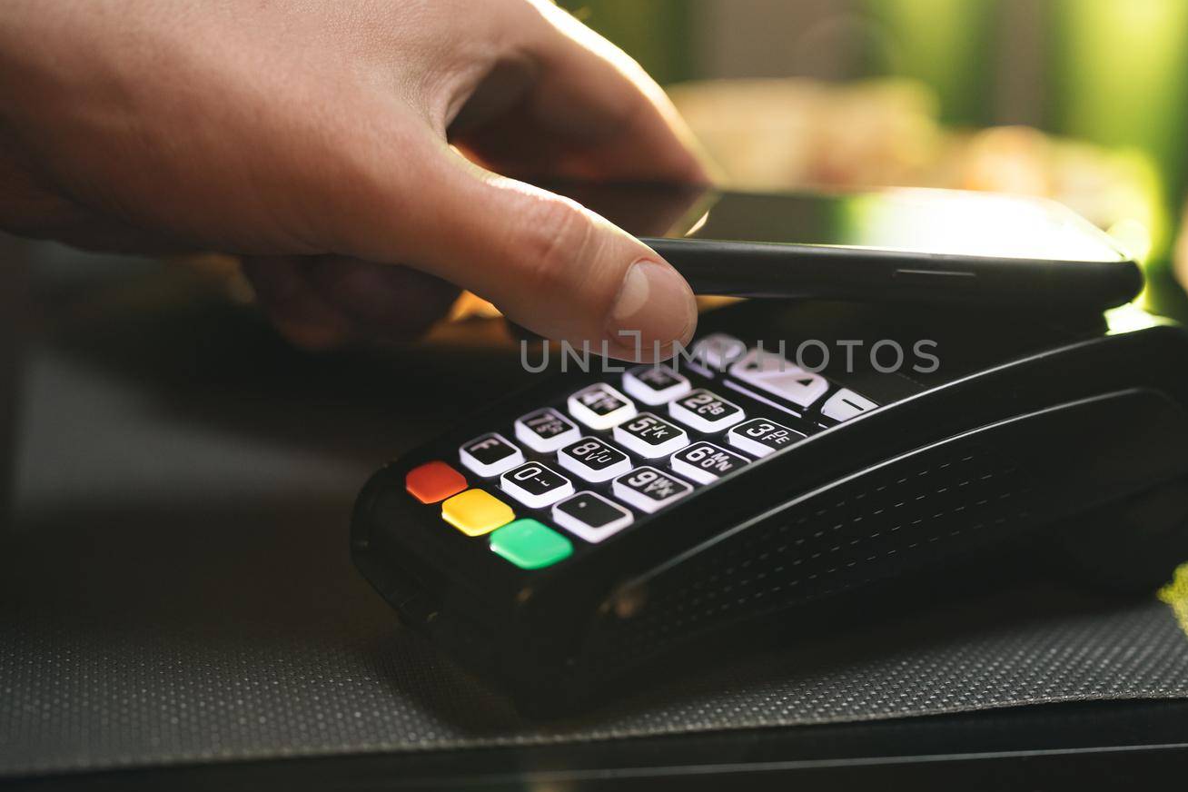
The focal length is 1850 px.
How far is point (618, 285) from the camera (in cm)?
32.5
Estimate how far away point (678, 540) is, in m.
0.299
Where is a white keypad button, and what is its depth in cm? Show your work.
Pixel: (779, 378)
Endpoints: (734, 361), (826, 393)
Size in the image = sqrt((826 - 734)^2 + (393 - 361)^2) = 97 px
Physical size ≈ 1.8 cm
Depth = focal length * physical size / size in the image = 1850 * 1.8 / 97 = 34.3 cm
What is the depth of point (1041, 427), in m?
0.325
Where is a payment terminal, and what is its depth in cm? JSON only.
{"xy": [803, 488], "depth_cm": 30.9}
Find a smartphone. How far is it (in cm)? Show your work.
Pixel: (895, 248)
Endpoints: (643, 240), (1140, 270)
Size in the image = sqrt((1140 - 643)^2 + (270 - 240)^2) = 498 px
Physical size ≈ 9.1 cm
Depth = focal length * physical size / size in the image = 1850 * 9.1 / 498 = 33.8 cm
